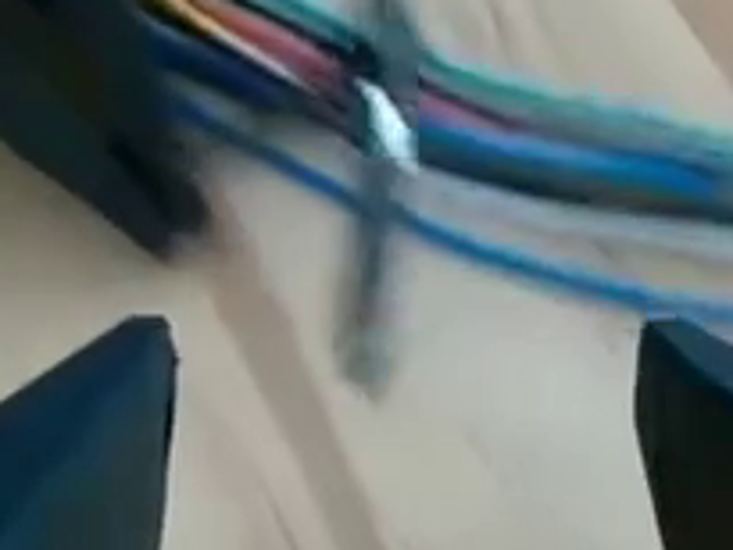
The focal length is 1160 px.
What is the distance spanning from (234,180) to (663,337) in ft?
0.338

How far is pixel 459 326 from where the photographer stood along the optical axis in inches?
7.24

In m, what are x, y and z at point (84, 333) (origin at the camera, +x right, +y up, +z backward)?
(-0.046, -0.009, -0.186)

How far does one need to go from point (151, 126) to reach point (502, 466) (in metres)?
0.075

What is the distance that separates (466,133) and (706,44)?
0.043m

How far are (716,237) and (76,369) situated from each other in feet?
0.401

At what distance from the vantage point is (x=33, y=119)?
0.178 m

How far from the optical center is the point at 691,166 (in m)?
0.188

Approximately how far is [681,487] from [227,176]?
0.112 m

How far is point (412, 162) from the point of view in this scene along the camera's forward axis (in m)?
0.191

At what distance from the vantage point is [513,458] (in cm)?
17.8

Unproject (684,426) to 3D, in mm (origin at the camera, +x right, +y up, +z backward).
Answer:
(25, -12, -96)

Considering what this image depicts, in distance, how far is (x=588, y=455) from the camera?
0.584 feet

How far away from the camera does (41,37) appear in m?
0.176

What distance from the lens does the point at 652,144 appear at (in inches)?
7.46

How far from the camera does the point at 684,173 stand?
188 millimetres

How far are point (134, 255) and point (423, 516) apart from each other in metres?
0.062

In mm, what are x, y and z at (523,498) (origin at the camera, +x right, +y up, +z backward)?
(23, -33, -177)
